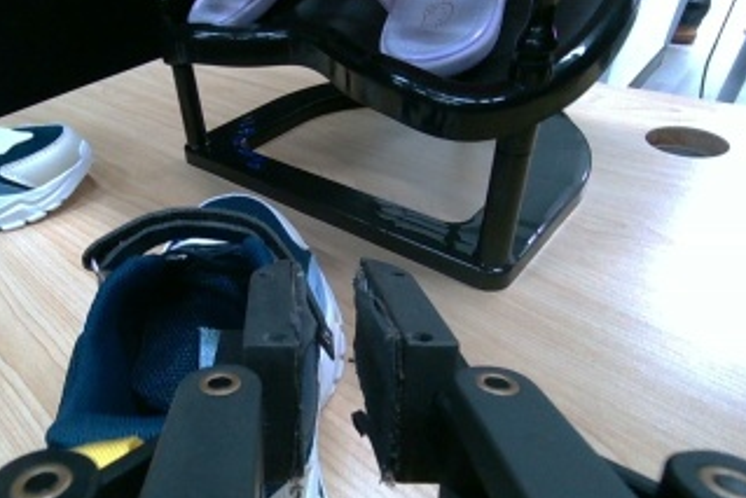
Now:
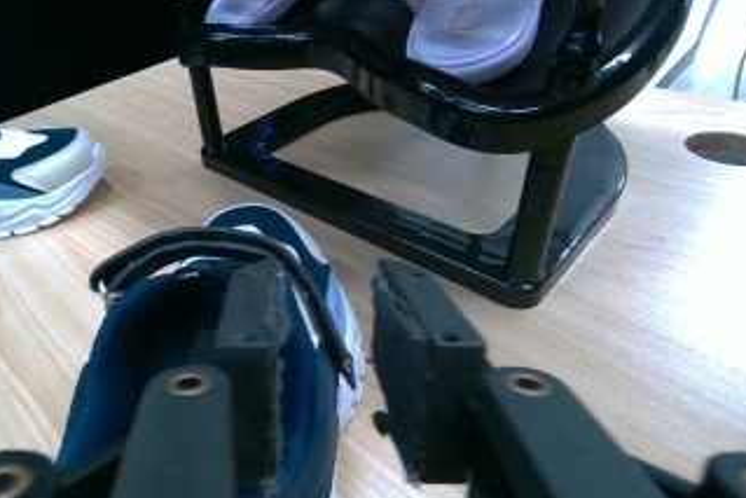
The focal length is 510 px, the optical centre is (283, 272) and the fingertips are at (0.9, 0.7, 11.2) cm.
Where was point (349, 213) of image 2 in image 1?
[329, 205]
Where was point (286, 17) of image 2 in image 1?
[266, 16]
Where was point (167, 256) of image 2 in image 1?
[156, 235]
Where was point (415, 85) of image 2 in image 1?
[388, 78]
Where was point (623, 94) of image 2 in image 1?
[579, 85]
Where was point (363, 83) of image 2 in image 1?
[340, 77]
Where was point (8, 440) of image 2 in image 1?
[1, 424]
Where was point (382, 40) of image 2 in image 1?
[357, 37]
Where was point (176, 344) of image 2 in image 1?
[166, 324]
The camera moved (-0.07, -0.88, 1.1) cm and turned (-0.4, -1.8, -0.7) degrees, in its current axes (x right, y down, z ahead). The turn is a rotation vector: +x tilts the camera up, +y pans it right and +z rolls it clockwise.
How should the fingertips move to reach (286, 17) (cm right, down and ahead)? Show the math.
Same point in image 1: (266, 16)
Lens distortion: small
Corrected for the turn = (266, 16) rotated by (0.4, 1.8, 0.7) degrees = (285, 12)
Parallax in y = 12 − 17 = -5 px, too small to triangulate
Depth by eye ≈ 29.7 cm
Right of the camera ≈ 0.1 cm
Down from the camera ≈ -15.0 cm
Offset = (right, down, depth) − fingertips = (0.1, -15.0, 29.7) − (0.9, 0.7, 11.2) = (-0.8, -15.7, 18.5) cm
Is that point where the fingertips would close? no
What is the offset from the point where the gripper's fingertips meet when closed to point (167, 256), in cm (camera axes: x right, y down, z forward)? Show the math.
Same point in image 1: (156, 235)
Lens distortion: small
Corrected for the turn = (156, 235) rotated by (0.4, 1.8, 0.7) degrees = (173, 230)
Parallax in y = 230 − 256 = -26 px
Pixels from centre = 230 − 272 = -42 px
Depth = (focal length × move down − pixels from centre × move ahead) ÷ parallax = (510 × (-0.88) − (-42) × 1.1) ÷ (-26) = (-448.8 − (-46.2)) ÷ (-26) = -402.6 ÷ (-26) = 15.5 cm
Right of the camera = (x − centre x) × depth ÷ focal length = (167 − 283) × 15.5 ÷ 510 = -3.5 cm
Down from the camera = (y − centre y) × depth ÷ focal length = (256 − 272) × 15.5 ÷ 510 = -0.5 cm
Offset = (right, down, depth) − fingertips = (-3.5, -0.5, 15.5) − (0.9, 0.7, 11.2) = (-4.4, -1.2, 4.3) cm
Is that point where the fingertips would close? no
